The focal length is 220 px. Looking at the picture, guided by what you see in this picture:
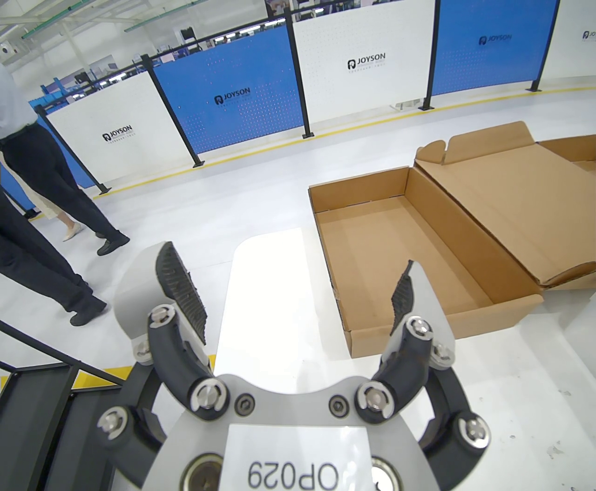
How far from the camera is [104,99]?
2157mm

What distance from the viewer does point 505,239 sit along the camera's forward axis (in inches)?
10.59

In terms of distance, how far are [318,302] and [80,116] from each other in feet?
10.915

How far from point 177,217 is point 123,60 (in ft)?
9.690

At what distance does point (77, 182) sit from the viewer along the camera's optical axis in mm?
2687

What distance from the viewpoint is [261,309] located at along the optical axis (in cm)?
35.8

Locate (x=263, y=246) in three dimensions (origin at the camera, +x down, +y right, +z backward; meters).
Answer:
(-0.007, -0.052, -0.460)

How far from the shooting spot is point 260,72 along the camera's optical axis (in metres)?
2.202

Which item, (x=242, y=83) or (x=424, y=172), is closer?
(x=424, y=172)

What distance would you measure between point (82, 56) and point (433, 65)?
459.7 centimetres

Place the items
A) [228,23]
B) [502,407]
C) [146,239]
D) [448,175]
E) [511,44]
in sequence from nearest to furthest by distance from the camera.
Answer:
1. [502,407]
2. [448,175]
3. [146,239]
4. [511,44]
5. [228,23]

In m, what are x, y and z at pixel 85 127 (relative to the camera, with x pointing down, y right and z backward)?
(-1.357, -2.247, -2.295)

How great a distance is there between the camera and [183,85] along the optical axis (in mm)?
2188

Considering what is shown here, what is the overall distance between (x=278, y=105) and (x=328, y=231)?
2.527m

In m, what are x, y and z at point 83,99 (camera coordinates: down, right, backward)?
(-1.564, -2.135, -2.119)

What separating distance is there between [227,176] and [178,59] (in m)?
1.195

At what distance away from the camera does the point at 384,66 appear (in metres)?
2.268

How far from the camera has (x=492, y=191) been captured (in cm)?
35.6

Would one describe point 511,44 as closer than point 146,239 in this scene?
No

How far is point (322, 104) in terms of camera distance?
249.2 centimetres

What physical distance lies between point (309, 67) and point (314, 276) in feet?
8.798

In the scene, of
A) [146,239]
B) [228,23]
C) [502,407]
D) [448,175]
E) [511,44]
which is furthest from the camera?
[228,23]

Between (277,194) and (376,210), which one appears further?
(277,194)
